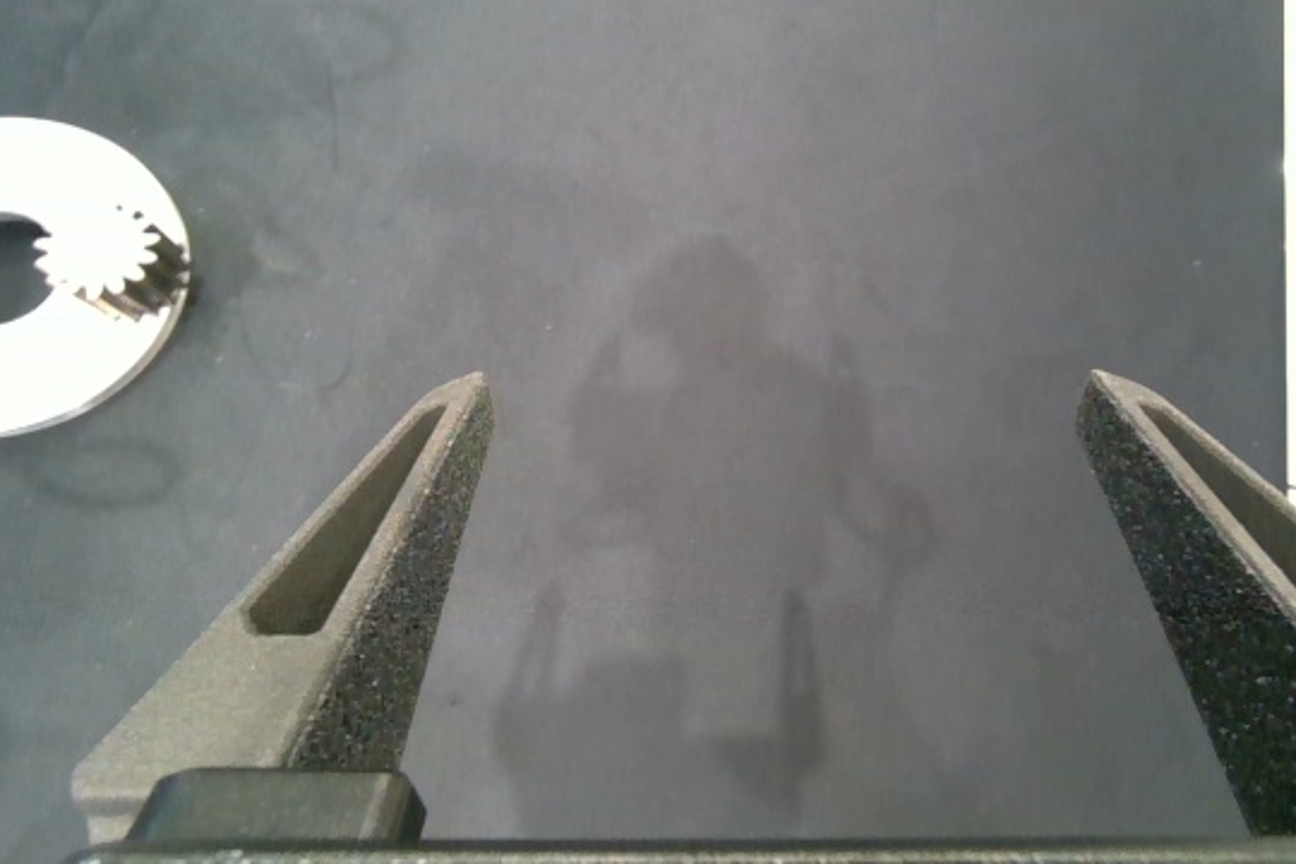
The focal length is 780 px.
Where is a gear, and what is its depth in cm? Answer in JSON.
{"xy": [114, 262], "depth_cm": 29.5}
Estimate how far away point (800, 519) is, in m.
0.343
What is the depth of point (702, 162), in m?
0.378
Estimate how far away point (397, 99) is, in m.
0.362
